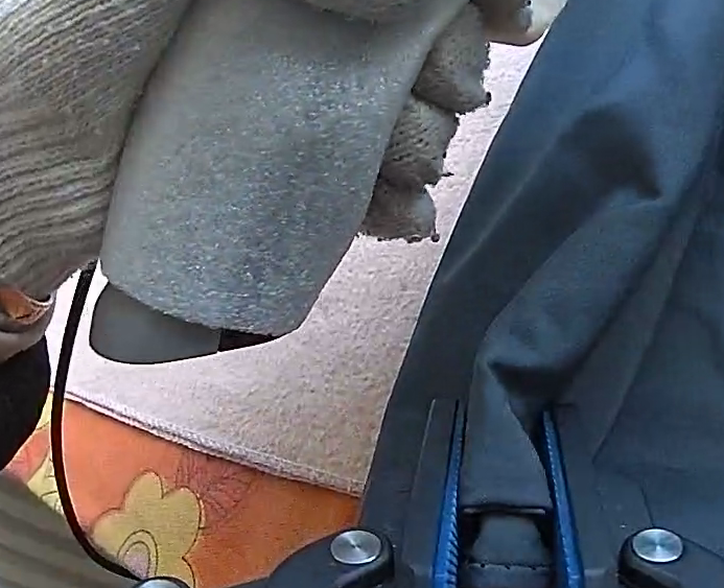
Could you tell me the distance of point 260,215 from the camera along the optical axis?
0.102 metres

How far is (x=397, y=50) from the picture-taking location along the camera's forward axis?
0.100 meters

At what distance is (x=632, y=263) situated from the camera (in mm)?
125

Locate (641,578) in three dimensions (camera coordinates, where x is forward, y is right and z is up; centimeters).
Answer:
(6.7, 3.2, -3.5)

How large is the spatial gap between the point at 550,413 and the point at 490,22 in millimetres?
78

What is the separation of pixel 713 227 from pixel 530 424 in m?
0.067

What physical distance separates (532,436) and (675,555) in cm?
4.2

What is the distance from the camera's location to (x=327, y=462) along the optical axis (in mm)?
177

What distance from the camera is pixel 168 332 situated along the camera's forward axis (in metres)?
0.105

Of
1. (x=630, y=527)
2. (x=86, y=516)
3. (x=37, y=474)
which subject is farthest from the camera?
(x=37, y=474)

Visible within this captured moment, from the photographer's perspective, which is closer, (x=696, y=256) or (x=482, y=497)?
(x=482, y=497)

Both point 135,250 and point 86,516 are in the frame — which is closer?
point 135,250

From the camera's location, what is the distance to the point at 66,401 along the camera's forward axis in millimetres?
283

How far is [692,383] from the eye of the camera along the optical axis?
120 mm

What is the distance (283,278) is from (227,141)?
0.025 metres

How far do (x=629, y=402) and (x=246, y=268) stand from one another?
83 millimetres

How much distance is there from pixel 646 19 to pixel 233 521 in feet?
0.631

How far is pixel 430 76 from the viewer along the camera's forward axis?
11.3 cm

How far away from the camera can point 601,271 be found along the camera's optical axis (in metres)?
0.125

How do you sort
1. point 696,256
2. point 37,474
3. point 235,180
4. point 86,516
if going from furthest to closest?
point 37,474
point 86,516
point 696,256
point 235,180

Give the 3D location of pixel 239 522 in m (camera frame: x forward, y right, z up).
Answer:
(0.186, -0.039, -0.069)

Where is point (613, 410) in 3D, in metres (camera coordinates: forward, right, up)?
(0.122, 0.050, -0.024)
